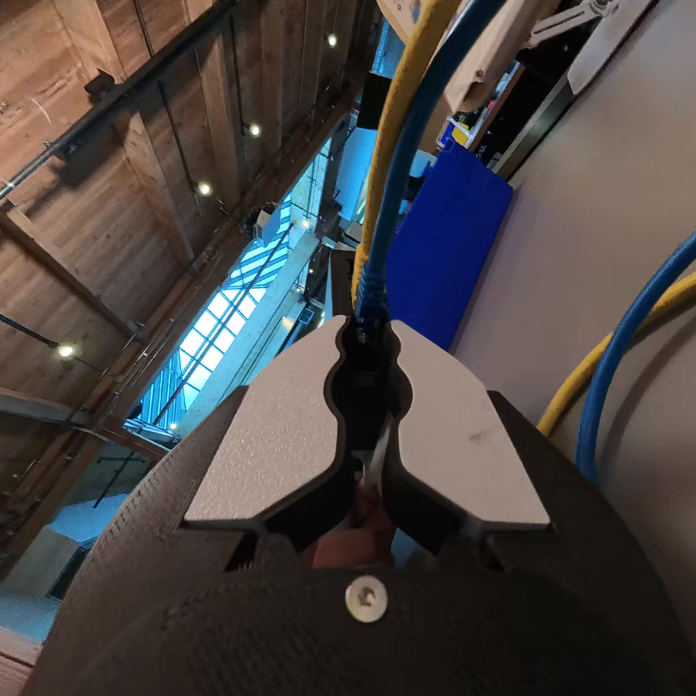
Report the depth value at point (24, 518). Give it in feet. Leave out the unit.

14.6

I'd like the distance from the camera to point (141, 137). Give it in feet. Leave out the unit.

10.8

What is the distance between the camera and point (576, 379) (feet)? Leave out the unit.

0.5

